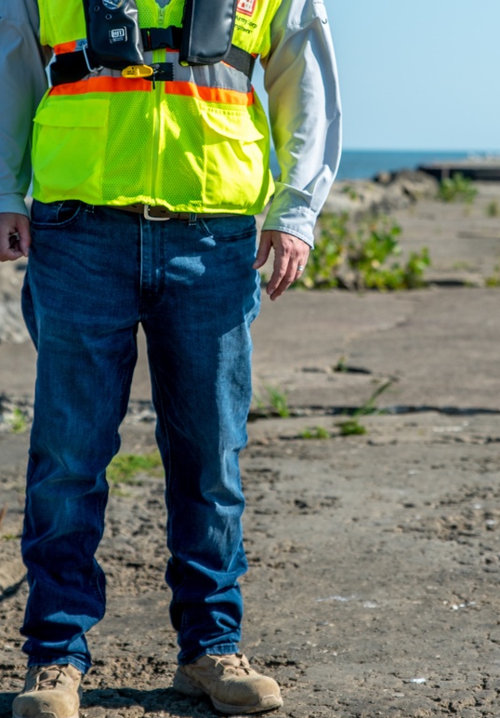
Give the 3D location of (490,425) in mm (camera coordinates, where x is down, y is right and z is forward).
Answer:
(268, 978, 5292)

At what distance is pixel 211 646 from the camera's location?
282 cm

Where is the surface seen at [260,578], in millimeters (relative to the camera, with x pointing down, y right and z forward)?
(590, 29, 3555)

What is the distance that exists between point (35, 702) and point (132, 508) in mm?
1571

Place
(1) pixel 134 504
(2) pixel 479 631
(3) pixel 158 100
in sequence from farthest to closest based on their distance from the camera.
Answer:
(1) pixel 134 504, (2) pixel 479 631, (3) pixel 158 100

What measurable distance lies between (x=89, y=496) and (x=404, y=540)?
130 centimetres

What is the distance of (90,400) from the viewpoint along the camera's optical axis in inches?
108

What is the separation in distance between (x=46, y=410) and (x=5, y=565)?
108cm

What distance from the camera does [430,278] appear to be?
10225mm

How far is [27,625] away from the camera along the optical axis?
9.26ft

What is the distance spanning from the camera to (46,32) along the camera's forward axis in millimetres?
2730

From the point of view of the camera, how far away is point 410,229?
15657mm

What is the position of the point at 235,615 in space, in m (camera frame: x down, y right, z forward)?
(0.56, -0.03, 2.91)

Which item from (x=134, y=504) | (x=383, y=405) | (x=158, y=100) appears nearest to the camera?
(x=158, y=100)

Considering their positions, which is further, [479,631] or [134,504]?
[134,504]

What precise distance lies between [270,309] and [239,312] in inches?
227

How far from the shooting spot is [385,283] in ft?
32.2

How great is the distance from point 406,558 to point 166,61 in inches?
65.6

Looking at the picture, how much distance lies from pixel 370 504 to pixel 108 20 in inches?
82.4

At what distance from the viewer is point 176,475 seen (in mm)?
2890

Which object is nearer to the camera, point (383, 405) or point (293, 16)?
point (293, 16)

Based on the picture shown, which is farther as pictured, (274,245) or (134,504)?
(134,504)

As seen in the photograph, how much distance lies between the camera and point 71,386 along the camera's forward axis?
108 inches
